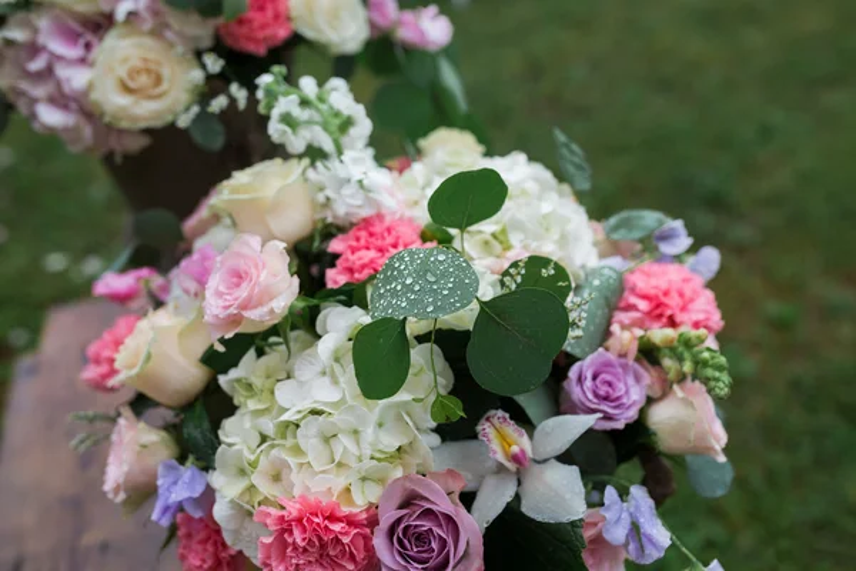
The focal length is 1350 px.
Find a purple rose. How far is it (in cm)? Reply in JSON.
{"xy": [605, 390], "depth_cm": 81.0}
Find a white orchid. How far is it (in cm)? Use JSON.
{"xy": [520, 467], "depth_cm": 78.6}
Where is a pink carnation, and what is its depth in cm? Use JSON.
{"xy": [666, 300], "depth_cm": 85.4}
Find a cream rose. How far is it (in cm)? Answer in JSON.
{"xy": [140, 79], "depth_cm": 103.1}
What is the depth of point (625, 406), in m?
0.810
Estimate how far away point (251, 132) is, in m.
1.130
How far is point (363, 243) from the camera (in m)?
0.836
